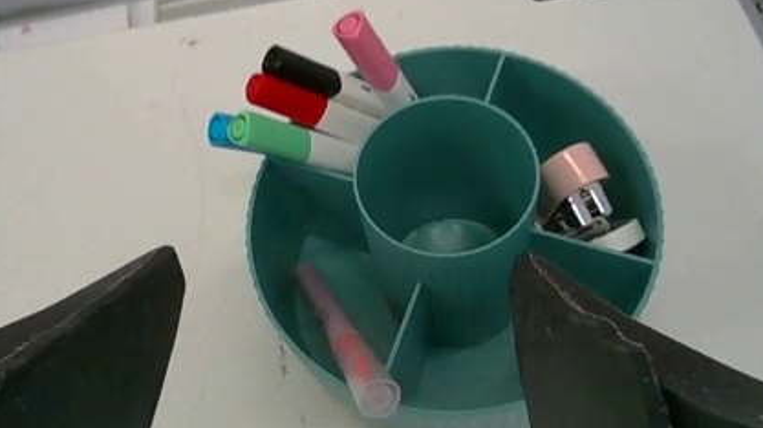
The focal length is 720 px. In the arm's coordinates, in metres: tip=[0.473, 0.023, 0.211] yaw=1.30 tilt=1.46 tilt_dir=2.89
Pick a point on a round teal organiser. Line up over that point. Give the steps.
Round teal organiser: pixel (436, 328)
Going straight down, the gripper lands at: (391, 388)
Gap right in the image ≈ 0.011 m
Gap up in the image ≈ 0.039 m
Image right, in the arm's axes = (cos(yaw), sin(yaw)) = (cos(1.30), sin(1.30)) = (0.267, 0.964)
Image up, in the arm's axes = (-sin(yaw), cos(yaw)) = (-0.964, 0.267)
Move = gap right · image right + gap up · image up = 0.011 · (0.267, 0.964) + 0.039 · (-0.964, 0.267) = (-0.035, 0.021) m
Goal = tip + move = (0.473, 0.023) + (-0.035, 0.021) = (0.438, 0.044) m
Length of the move = √((-0.035)² + 0.021²) = 0.041 m
Lined up before the move (within 0.02 m)? 0.041 ≥ 0.02, so no
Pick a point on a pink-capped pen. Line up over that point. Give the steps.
Pink-capped pen: pixel (355, 33)
Going straight down, the gripper lands at: (391, 388)
Gap right in the image ≈ -0.006 m
Gap up in the image ≈ 0.104 m
Image right, in the arm's axes = (cos(yaw), sin(yaw)) = (cos(1.30), sin(1.30)) = (0.267, 0.964)
Image up, in the arm's axes = (-sin(yaw), cos(yaw)) = (-0.964, 0.267)
Move = gap right · image right + gap up · image up = -0.006 · (0.267, 0.964) + 0.104 · (-0.964, 0.267) = (-0.102, 0.022) m
Goal = tip + move = (0.473, 0.023) + (-0.102, 0.022) = (0.371, 0.045) m
Length of the move = √((-0.102)² + 0.022²) = 0.104 m
Lined up before the move (within 0.02 m)? 0.104 ≥ 0.02, so no
